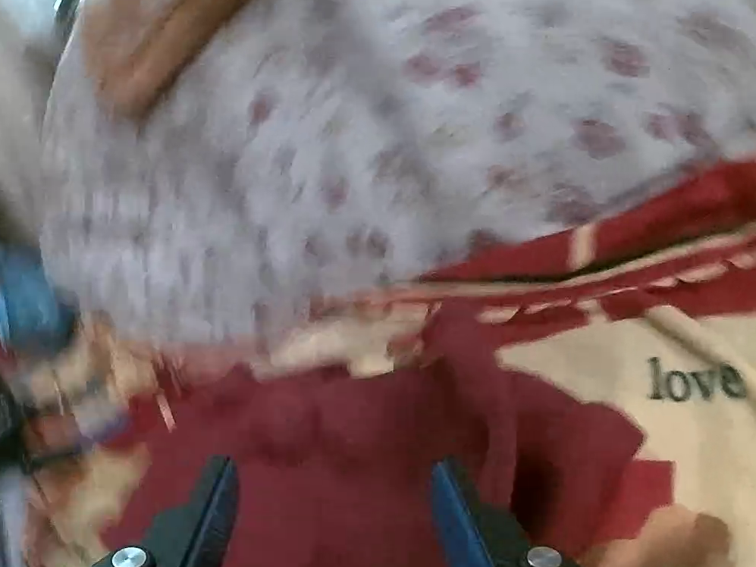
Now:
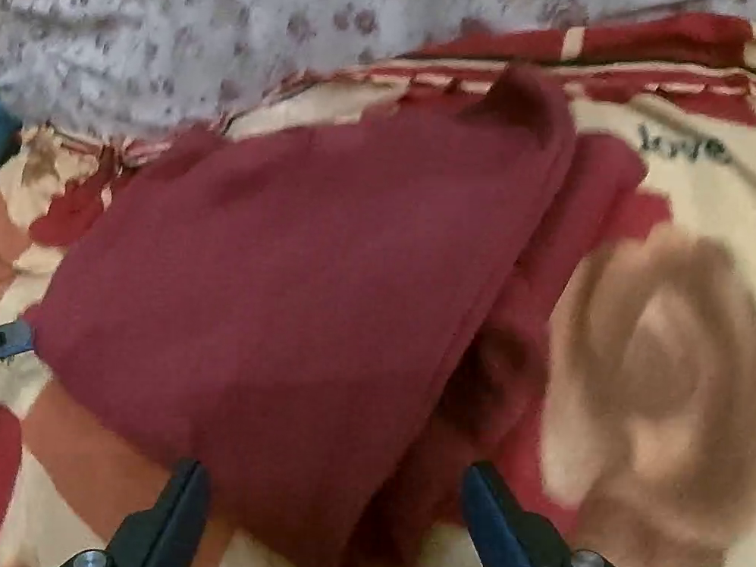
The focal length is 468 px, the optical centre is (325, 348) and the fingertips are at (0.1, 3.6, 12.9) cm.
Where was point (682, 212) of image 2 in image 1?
[684, 485]
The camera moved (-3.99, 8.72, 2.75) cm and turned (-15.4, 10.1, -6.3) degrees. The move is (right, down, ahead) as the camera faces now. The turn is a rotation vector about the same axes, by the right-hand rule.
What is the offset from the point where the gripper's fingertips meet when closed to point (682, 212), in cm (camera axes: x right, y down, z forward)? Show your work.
Match in image 1: (684, 485)
Lens distortion: too large to triangulate
Estimated depth ≈ 15.5 cm
Right of the camera ≈ 15.6 cm
Down from the camera ≈ -6.0 cm
From the fingertips = (right, down, depth) − fingertips = (15.6, -6.0, 15.5) − (0.1, 3.6, 12.9) = (15.5, -9.6, 2.6) cm
Between the fingers? no
